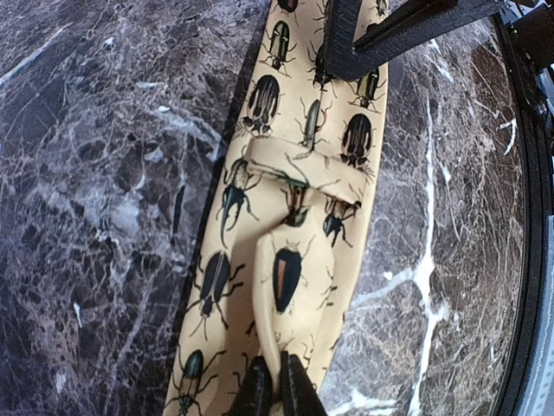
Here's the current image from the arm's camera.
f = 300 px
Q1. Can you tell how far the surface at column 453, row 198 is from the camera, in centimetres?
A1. Approximately 14.3 cm

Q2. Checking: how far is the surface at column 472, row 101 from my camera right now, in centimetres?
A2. Approximately 16.8 cm

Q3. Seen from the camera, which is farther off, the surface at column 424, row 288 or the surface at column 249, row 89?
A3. The surface at column 424, row 288

